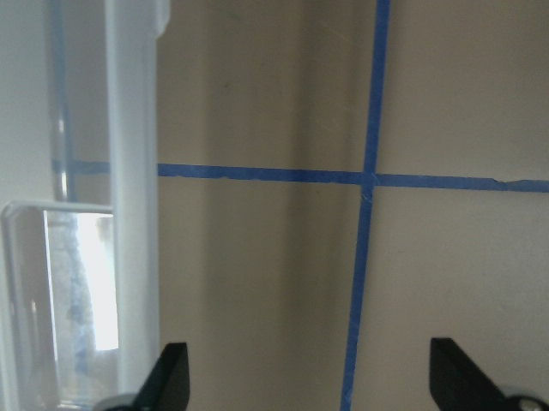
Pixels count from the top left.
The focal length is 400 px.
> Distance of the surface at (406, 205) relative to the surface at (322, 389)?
185 millimetres.
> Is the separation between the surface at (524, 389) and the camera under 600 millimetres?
Yes.
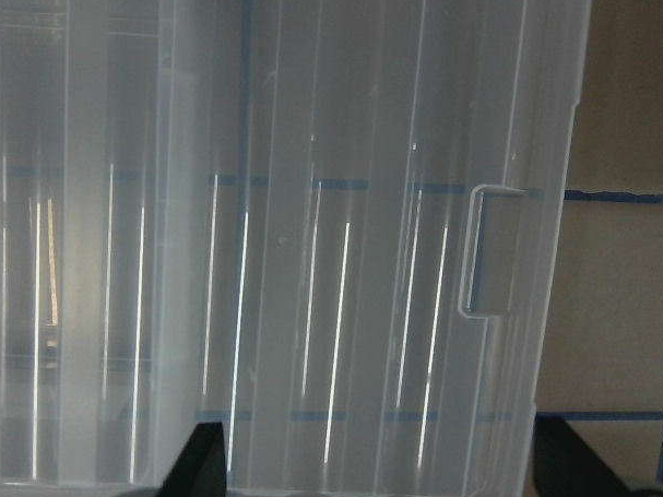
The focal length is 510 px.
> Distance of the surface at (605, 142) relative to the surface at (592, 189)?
48 millimetres.
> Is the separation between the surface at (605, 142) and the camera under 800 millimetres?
Yes.
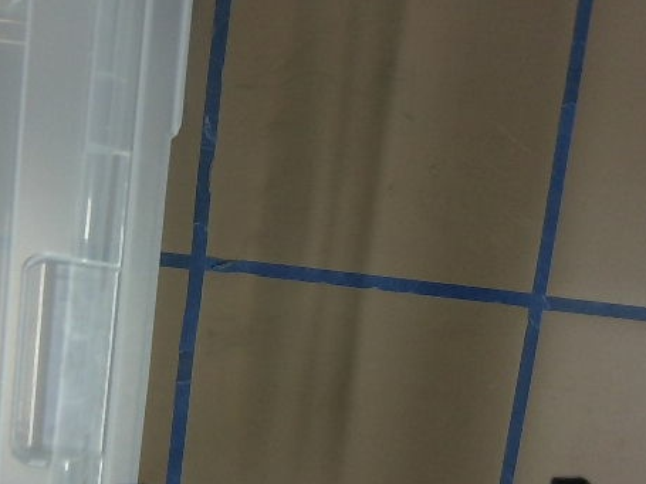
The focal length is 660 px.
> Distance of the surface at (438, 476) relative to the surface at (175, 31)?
359 millimetres.
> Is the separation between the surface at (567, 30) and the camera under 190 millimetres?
No.
